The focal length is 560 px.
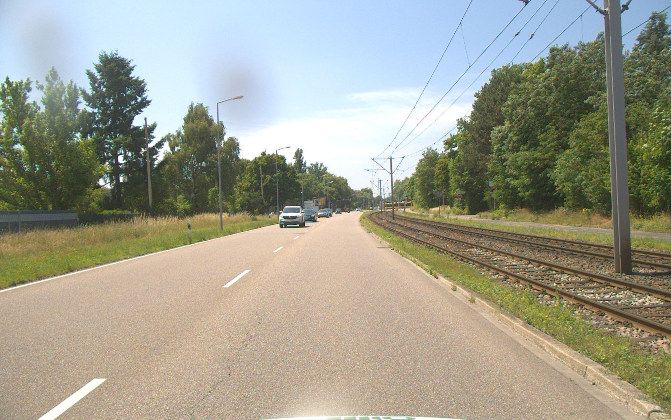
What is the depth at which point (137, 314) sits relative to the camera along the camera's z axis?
8.02 meters

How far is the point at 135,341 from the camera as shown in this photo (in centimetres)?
639

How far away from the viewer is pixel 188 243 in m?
25.6

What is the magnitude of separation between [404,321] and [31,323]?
502 centimetres

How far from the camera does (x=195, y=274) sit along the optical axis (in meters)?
13.0

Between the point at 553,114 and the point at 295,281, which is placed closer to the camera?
the point at 295,281

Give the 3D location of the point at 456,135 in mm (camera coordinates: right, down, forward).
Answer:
(15466, -8993, 75273)

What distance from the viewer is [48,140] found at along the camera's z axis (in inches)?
1456

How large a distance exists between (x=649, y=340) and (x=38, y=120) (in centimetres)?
3802

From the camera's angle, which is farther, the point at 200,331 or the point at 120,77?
the point at 120,77

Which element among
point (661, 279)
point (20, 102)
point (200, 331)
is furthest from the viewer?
point (20, 102)

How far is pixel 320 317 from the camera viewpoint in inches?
311

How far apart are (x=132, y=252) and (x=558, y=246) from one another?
14319 mm

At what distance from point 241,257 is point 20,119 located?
28.8 metres

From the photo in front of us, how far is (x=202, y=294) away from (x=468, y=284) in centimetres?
478

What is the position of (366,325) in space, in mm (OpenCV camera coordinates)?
(334, 1482, 7384)

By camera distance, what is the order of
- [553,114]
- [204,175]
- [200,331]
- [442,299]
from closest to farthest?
[200,331] < [442,299] < [553,114] < [204,175]

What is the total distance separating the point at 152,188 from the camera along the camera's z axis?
5650cm

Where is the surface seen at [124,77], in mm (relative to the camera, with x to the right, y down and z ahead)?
(-21506, -12175, 55964)

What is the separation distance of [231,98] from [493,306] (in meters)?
31.4

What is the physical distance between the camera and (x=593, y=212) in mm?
36844

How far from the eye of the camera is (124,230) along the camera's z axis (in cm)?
2877

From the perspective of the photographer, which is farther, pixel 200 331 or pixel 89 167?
pixel 89 167
